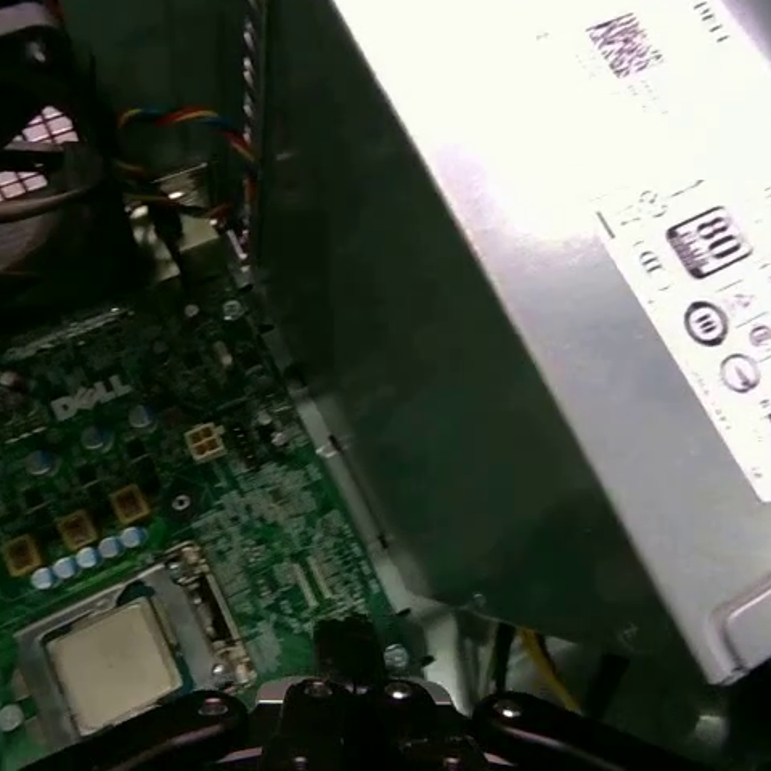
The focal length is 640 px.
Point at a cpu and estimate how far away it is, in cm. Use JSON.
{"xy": [111, 662], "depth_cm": 19.1}
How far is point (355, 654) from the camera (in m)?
0.133
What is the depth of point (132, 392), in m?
0.216
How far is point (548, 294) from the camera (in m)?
0.087
